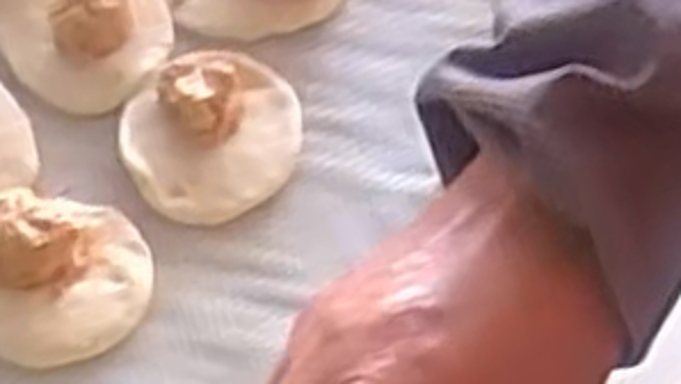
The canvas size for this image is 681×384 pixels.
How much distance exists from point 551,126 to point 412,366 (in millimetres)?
68

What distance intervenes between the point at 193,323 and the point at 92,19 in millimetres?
162

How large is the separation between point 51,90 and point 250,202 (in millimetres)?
120

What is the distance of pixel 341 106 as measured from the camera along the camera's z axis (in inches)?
29.42

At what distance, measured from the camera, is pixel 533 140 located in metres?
0.383

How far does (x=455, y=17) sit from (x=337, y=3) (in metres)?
0.060

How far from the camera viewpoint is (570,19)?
0.398 metres

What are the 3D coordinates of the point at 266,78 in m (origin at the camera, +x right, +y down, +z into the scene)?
(-0.036, -0.055, 0.739)

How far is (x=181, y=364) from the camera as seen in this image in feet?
2.200

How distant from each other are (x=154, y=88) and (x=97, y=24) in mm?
43

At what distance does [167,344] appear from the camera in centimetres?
67.5

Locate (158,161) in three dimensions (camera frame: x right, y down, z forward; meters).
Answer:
(-0.084, -0.014, 0.706)

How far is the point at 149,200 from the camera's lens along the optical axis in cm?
70.3

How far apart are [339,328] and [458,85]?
73mm

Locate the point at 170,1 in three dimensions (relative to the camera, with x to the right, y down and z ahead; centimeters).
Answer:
(-8.7, -9.7, 77.9)

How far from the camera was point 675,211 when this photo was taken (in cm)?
39.8

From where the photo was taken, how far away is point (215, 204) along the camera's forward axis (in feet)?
2.318

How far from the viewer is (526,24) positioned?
40.6 cm
